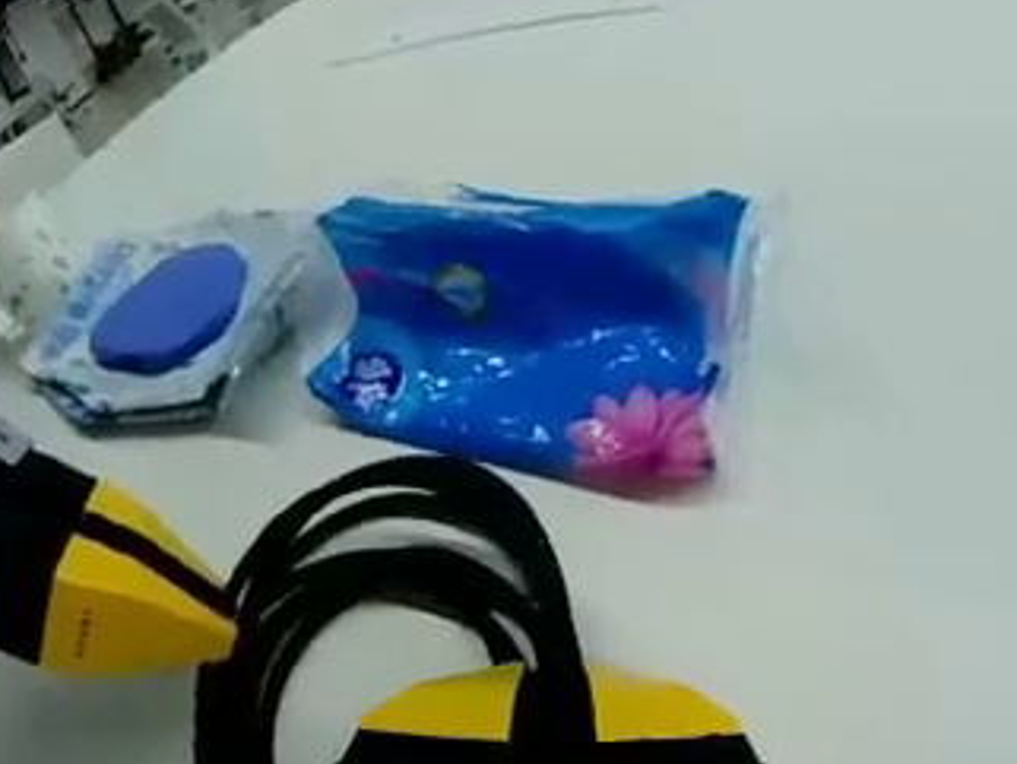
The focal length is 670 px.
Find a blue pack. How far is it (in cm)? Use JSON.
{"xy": [537, 337], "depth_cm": 19.1}
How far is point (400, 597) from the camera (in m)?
0.158
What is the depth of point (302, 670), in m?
0.149
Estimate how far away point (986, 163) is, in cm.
20.4
